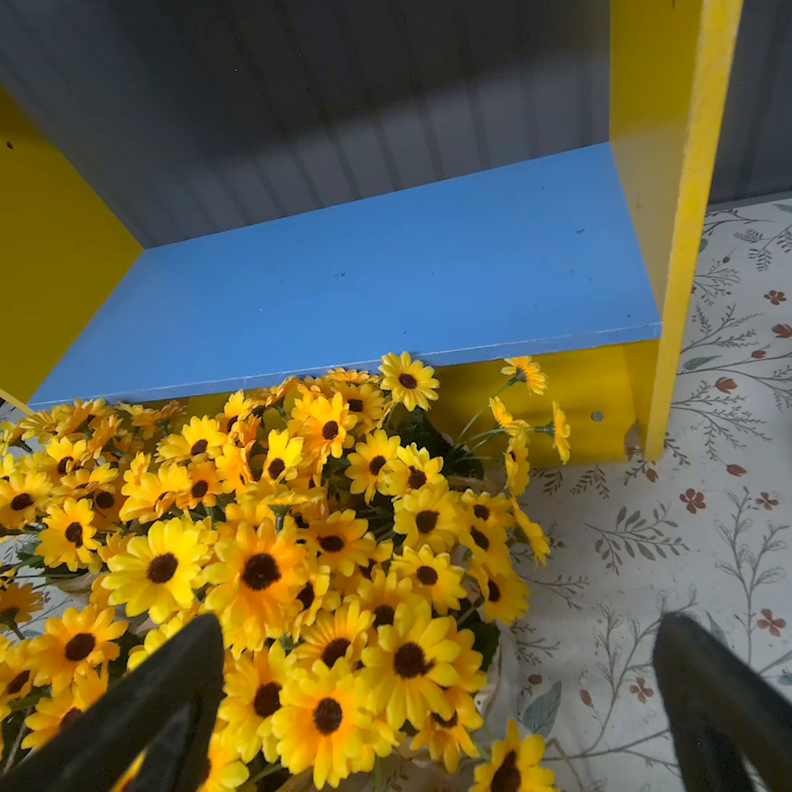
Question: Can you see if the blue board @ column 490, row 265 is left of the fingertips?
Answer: Nope.

